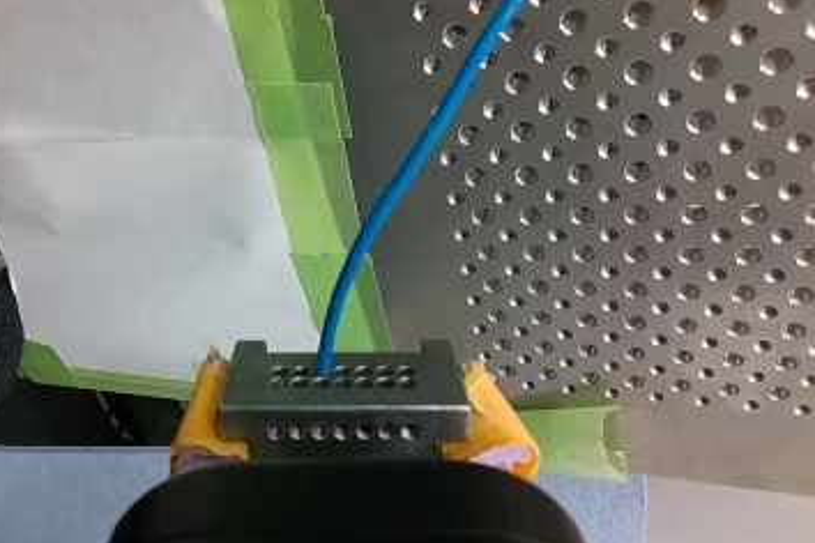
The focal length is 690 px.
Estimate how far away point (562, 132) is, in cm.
26.0
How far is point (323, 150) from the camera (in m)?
0.303
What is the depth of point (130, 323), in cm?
46.8
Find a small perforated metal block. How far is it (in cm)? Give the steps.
Location: (378, 413)
Edge pixels: (222, 400), (466, 400)
Apparent size = 466 - 222 = 244 px
Real size ≈ 4.0 cm
Distance from the camera = focal length · real size / apparent size = 690 · 4.0 / 244 = 11.3 cm
